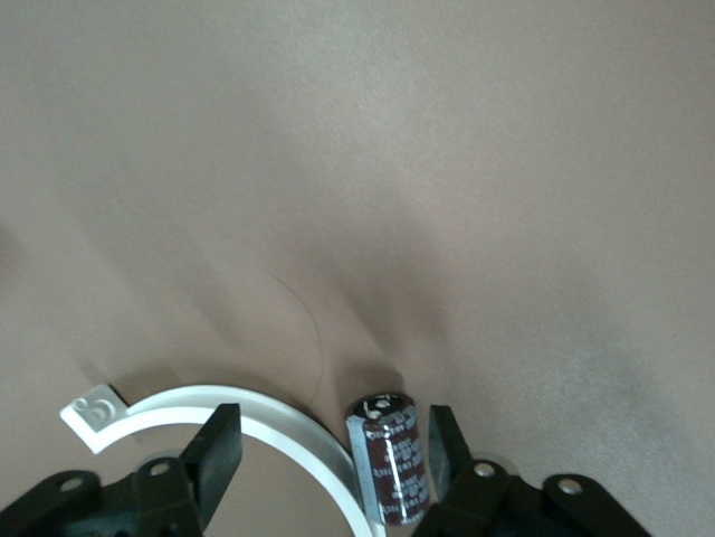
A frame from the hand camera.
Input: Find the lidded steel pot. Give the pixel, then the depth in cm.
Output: no lidded steel pot in view
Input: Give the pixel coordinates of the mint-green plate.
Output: can't see any mint-green plate
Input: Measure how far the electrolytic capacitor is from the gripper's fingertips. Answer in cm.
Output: 2.6 centimeters
